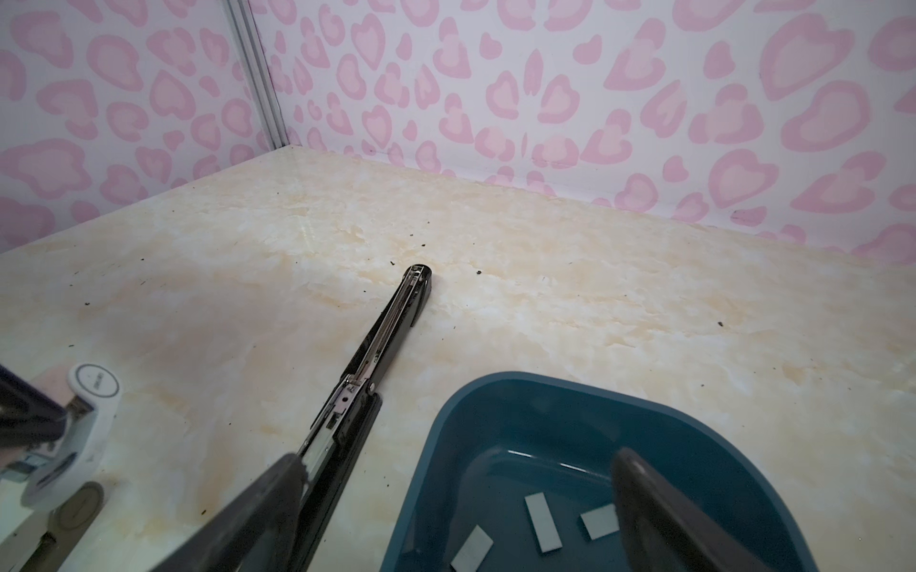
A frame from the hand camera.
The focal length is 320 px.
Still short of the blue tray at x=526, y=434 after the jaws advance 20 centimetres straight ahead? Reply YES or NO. NO
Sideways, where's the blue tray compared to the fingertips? Right by 4.8 centimetres
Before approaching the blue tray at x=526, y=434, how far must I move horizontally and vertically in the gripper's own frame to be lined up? Right by 4.8 centimetres / down by 8.8 centimetres
